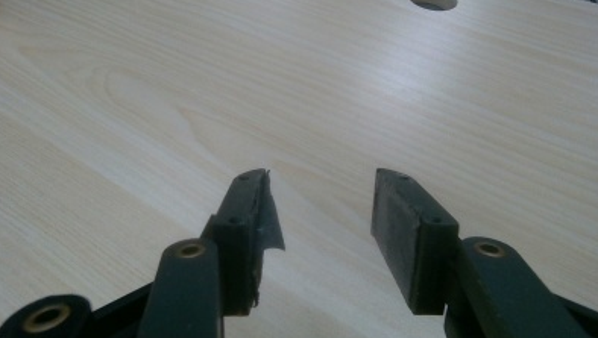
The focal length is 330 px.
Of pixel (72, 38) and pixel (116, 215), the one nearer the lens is pixel (116, 215).
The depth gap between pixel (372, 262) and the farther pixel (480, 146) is 5 cm.
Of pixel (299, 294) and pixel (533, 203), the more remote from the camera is pixel (533, 203).
